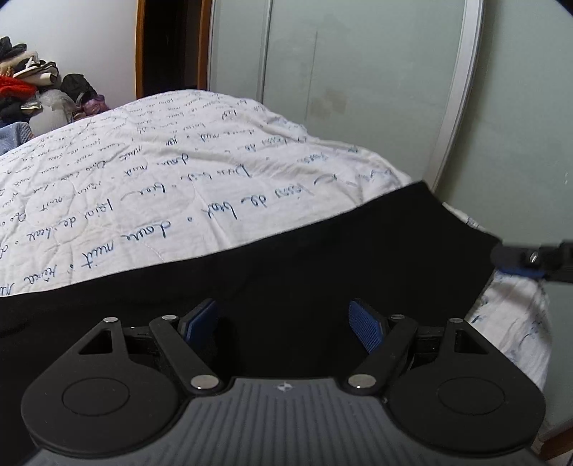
The white cover at (143, 179) — depth (millimetres)? Just the number.
275

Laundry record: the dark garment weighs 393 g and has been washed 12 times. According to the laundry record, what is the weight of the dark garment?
393 g

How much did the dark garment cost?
Can't tell from the photo

From the camera, how far is the spot at pixel (197, 331) (millimetres)? Just the number.
103

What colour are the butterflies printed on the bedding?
The printed butterflies are purple and yellowish-brown.

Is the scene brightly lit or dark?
Brightly lit

